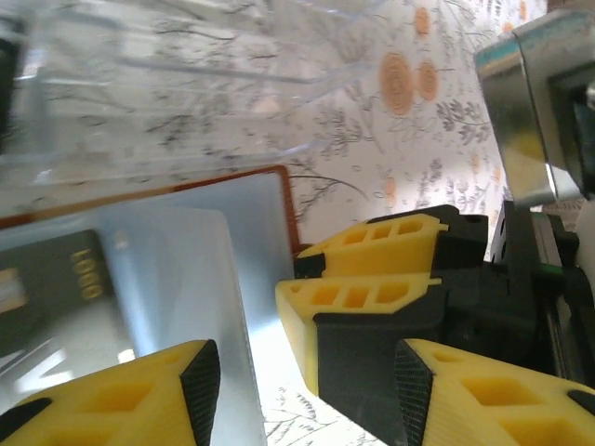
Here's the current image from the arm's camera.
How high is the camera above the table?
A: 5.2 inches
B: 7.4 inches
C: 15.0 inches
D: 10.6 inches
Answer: A
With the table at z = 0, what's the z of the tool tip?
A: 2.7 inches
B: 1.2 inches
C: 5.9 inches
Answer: A
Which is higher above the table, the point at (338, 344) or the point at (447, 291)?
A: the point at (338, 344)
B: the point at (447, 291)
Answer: B
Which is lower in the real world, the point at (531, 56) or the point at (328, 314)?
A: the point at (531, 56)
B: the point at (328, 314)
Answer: B
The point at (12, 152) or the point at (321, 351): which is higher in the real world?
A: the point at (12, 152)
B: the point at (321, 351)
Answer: B
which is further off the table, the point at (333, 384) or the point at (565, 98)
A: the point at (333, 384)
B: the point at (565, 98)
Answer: B
